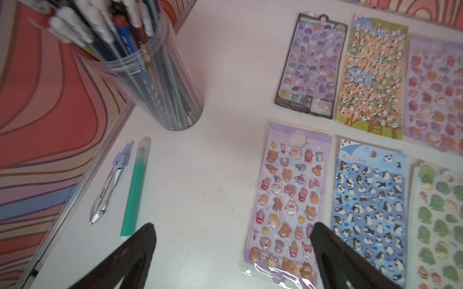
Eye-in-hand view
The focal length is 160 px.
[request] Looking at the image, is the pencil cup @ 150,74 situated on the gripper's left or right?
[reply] Left, that's it.
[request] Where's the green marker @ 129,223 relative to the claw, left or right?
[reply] Easy: left.
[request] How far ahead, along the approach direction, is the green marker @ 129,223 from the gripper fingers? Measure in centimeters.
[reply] Roughly 9.7 cm ahead of the tips.
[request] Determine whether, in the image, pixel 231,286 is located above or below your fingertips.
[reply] In the image, pixel 231,286 is below the fingertips.
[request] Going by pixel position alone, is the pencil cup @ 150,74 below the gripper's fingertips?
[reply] No.
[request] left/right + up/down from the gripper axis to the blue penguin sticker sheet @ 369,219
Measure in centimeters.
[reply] In the tool frame, pointing the fingers straight at the blue penguin sticker sheet @ 369,219 calls for a shift of 18.9 cm to the right and 10.1 cm down.
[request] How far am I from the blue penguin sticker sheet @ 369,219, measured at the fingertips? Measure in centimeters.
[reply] The fingertips are 23.2 cm from the blue penguin sticker sheet @ 369,219.
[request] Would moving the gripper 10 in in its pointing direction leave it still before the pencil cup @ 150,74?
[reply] No
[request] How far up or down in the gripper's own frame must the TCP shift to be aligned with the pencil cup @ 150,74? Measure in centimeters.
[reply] In gripper coordinates, the vertical correction needed to align with the pencil cup @ 150,74 is 7.2 cm up.
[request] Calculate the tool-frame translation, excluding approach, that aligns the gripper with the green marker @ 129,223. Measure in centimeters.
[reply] In the gripper's own frame, pointing the fingers straight at the green marker @ 129,223 calls for a shift of 14.8 cm to the left and 11.5 cm down.
